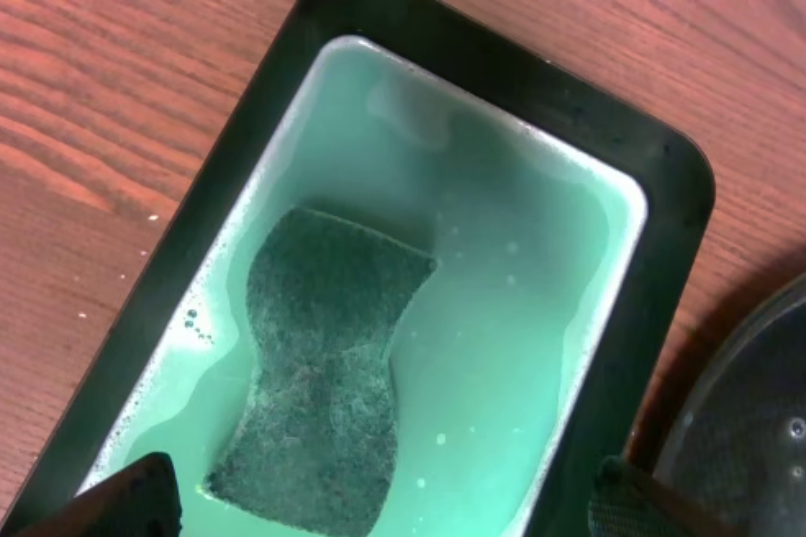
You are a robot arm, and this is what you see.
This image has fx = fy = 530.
How far is it, along the gripper's heading, from the fingertips to the rectangular teal tray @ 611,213?
Answer: 16.8 cm.
Before grasping the dark green sponge, should you move the gripper right?
Answer: No.
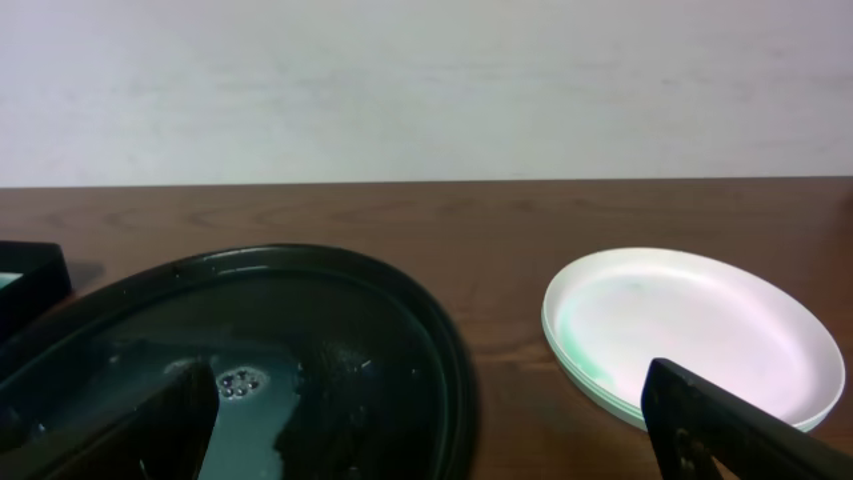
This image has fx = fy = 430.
How far is it, along the gripper's heading, from the fingertips to the plates @ 687,327?
Answer: 20.2 cm.
Before grasping the plates @ 687,327, should you move the gripper right?
Answer: Yes.
